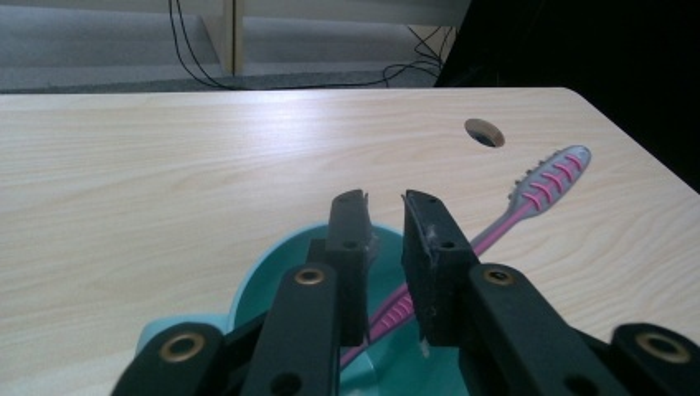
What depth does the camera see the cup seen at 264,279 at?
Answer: Approx. 122 mm
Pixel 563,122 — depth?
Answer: Approx. 471 mm
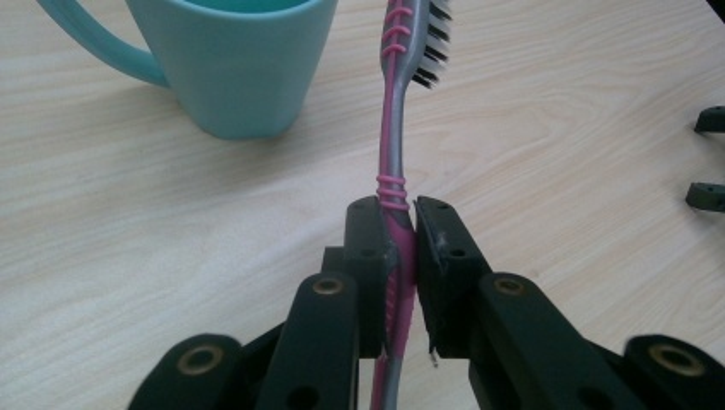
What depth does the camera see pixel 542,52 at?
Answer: Approx. 310 mm
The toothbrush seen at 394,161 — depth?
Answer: Approx. 106 mm
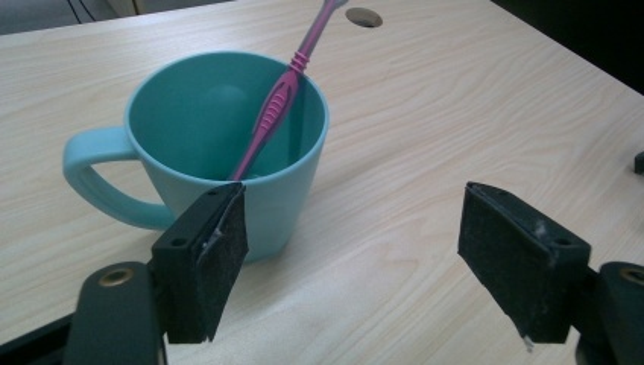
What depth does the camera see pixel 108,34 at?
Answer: Approx. 321 mm
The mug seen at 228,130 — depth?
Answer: Approx. 205 mm
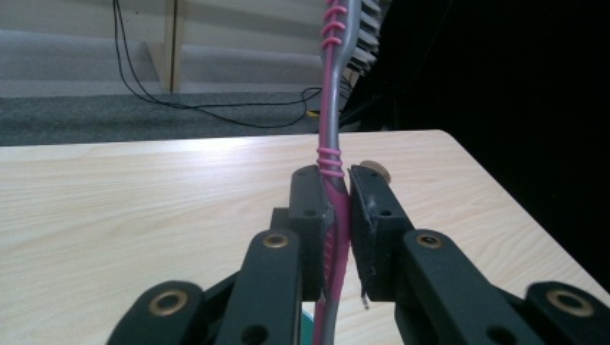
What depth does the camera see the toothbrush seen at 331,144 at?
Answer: Approx. 105 mm
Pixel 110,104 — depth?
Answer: Approx. 1298 mm
